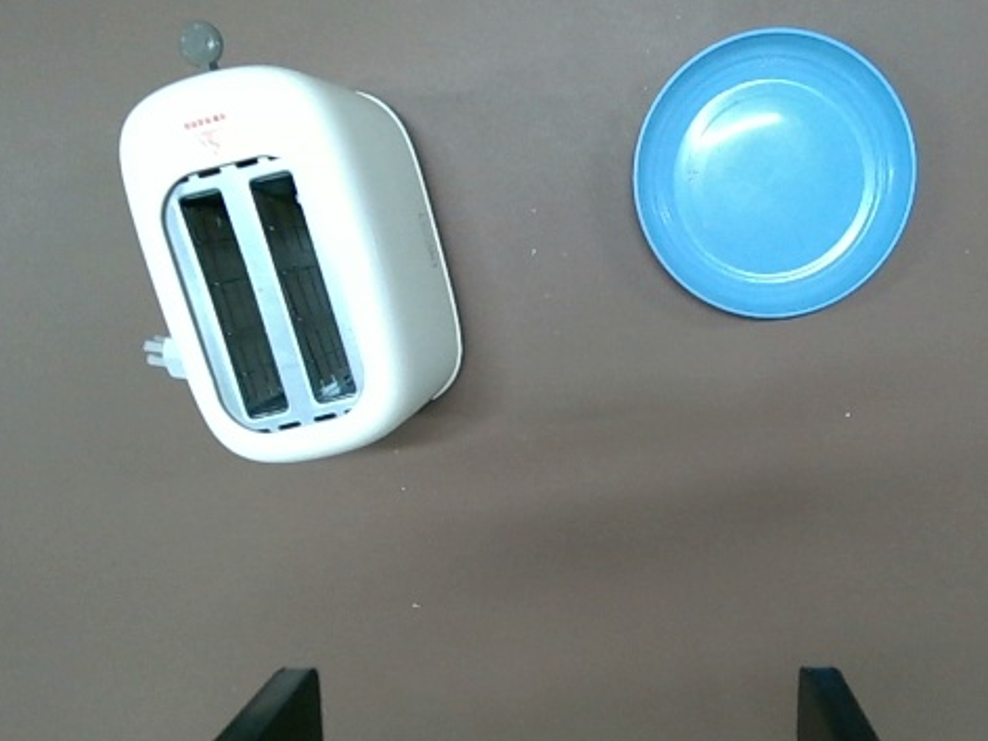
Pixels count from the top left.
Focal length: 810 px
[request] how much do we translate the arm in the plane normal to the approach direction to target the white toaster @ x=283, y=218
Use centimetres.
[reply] 18.5 centimeters to the left and 12.9 centimeters up.
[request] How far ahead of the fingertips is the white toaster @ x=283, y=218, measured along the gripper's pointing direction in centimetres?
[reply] 32.4 centimeters.
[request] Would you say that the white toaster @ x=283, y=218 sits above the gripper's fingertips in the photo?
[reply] Yes.
